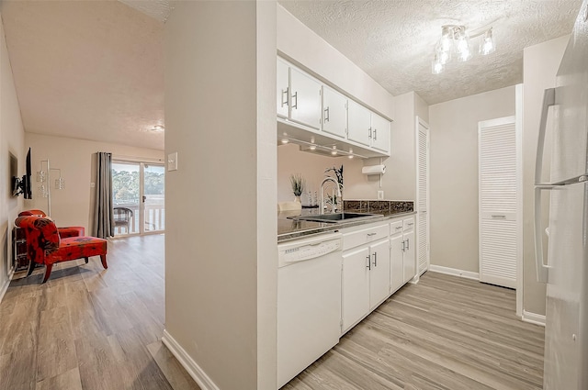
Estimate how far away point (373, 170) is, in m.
3.162
